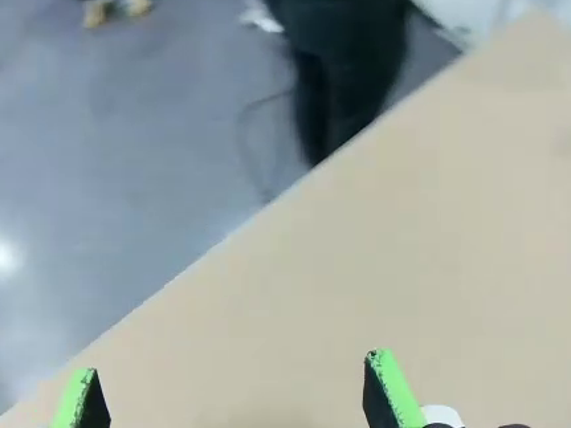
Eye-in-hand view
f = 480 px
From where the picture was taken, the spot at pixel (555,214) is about 0.551m away.
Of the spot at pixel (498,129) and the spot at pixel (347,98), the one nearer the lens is the spot at pixel (498,129).
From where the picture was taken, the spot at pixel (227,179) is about 1.730m away.
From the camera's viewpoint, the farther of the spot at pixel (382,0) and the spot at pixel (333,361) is the spot at pixel (382,0).
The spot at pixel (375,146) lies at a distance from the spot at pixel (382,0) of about 0.392m.
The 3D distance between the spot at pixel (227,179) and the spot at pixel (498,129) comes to 1.227m.
